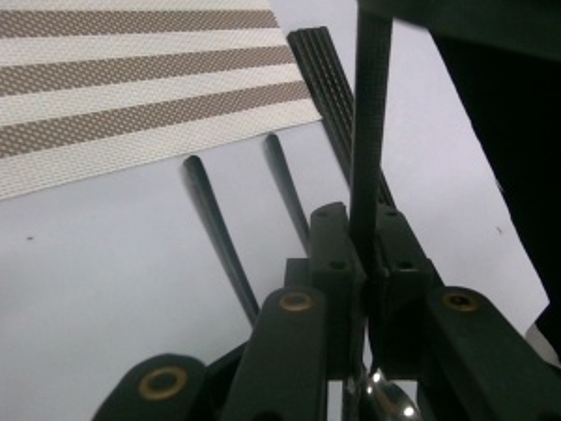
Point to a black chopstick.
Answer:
[369,128]

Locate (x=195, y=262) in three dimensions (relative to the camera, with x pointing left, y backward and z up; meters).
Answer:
(0.036, -0.179, -0.023)

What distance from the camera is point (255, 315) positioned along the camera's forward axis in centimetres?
18.8

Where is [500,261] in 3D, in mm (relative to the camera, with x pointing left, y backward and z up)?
(-172, -304, -40)

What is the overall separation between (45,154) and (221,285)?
0.086m

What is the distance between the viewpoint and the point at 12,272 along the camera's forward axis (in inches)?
5.73

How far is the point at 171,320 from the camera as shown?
0.553ft

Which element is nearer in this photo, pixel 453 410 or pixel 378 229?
pixel 453 410

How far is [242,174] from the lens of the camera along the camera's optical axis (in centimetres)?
20.2

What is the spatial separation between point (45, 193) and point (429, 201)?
8.84 inches

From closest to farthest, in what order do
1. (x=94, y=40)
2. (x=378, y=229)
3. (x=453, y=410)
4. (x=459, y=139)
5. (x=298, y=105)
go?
(x=453, y=410) < (x=378, y=229) < (x=94, y=40) < (x=298, y=105) < (x=459, y=139)

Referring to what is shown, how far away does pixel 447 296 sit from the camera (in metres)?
0.072

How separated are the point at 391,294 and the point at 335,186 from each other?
0.161 m

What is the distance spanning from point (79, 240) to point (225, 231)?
5.9 centimetres

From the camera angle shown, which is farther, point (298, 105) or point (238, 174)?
point (298, 105)

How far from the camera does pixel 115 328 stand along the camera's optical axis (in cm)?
15.7

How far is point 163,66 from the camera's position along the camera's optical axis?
0.194 metres

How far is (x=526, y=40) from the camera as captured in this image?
1.97 inches
